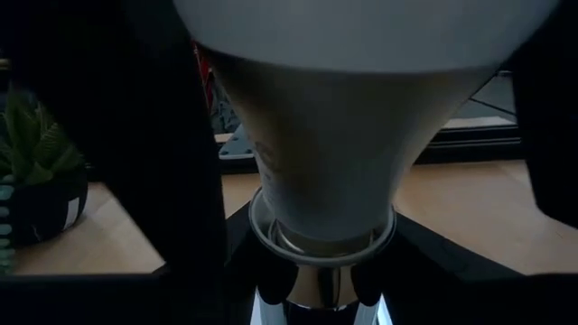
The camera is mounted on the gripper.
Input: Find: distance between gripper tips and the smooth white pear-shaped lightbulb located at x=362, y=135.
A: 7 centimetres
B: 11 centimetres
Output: A
